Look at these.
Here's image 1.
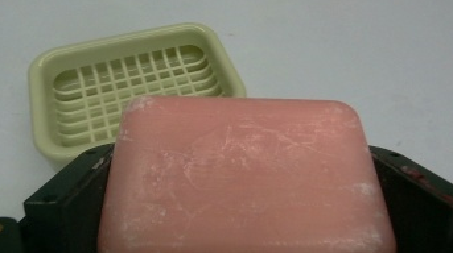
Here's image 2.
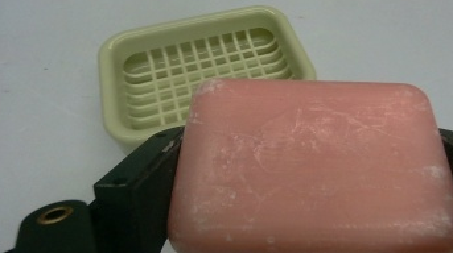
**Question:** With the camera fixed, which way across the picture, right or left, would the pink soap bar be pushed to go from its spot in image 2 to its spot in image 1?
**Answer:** left

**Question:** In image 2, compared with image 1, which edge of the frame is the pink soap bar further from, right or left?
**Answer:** left

